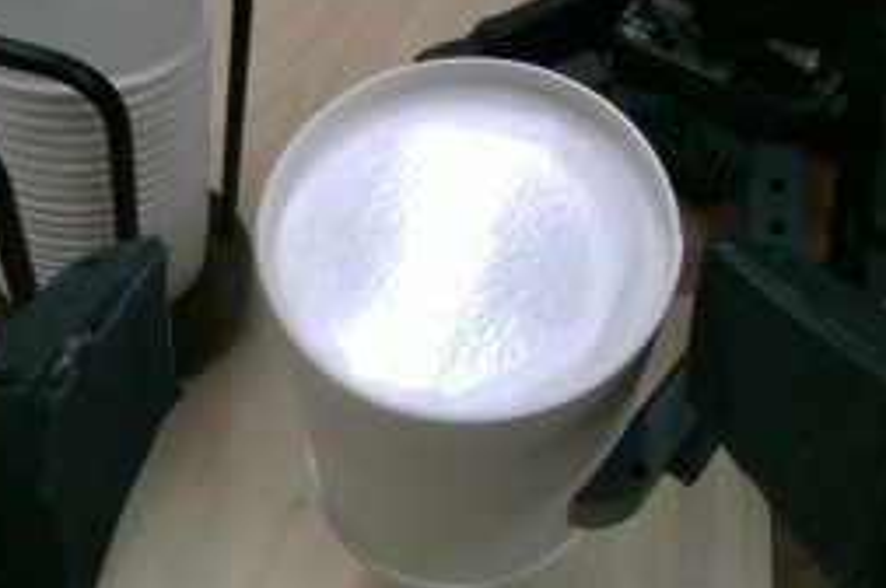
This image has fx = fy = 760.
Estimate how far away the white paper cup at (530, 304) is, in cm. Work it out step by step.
Physical size: about 4.8 cm
Opposite edges: (299, 367), (678, 265)
Apparent size = sqrt((678 - 299)^2 + (367 - 265)^2) = 392 px
Distance from the camera = focal length * physical size / apparent size = 760 * 4.8 / 392 = 9.3 cm
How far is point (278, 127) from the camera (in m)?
0.363
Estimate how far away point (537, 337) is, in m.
0.091
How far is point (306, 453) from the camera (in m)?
0.250
